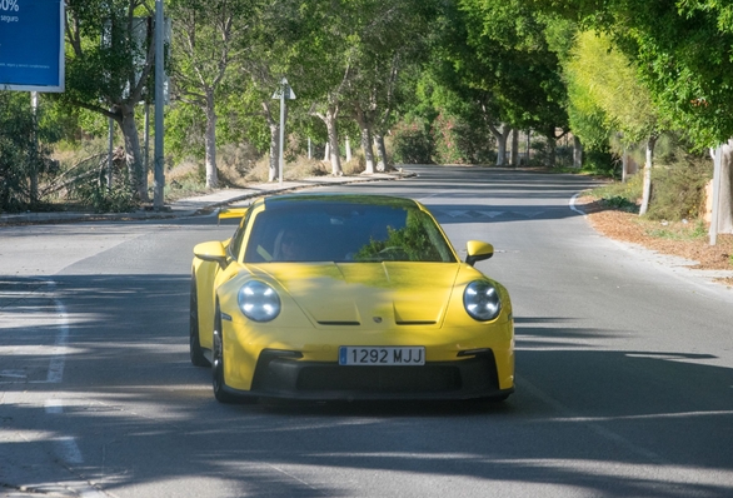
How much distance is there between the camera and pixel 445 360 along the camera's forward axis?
7.23 metres

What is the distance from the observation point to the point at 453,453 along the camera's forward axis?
253 inches

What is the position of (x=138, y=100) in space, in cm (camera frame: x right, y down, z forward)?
(-623, -404, 3249)

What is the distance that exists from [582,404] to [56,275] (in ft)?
32.6

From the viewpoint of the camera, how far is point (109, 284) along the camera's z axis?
1499 centimetres

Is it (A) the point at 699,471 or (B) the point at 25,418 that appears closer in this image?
(A) the point at 699,471

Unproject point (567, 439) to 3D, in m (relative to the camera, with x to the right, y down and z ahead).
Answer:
(1.15, 1.09, 6.82)

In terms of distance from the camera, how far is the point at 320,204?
8.75 meters

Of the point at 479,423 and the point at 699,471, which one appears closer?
the point at 699,471

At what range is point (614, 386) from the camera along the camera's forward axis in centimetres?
864

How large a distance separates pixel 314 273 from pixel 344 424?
1.13 metres

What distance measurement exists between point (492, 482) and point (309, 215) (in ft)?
10.6

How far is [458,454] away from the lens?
21.0 feet

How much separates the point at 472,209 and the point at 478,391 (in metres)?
26.5

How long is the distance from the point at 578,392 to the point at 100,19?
2537 cm

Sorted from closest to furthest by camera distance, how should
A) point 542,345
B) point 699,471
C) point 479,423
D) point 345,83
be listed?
point 699,471, point 479,423, point 542,345, point 345,83

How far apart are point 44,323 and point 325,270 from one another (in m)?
4.72

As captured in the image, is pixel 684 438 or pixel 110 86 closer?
pixel 684 438

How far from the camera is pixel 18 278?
1571 centimetres

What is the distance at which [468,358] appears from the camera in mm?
7301

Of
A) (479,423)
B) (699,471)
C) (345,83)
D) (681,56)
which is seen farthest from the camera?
(345,83)

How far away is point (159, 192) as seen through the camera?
101 ft

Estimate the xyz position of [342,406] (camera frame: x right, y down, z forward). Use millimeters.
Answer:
(-158, 1014, 7703)
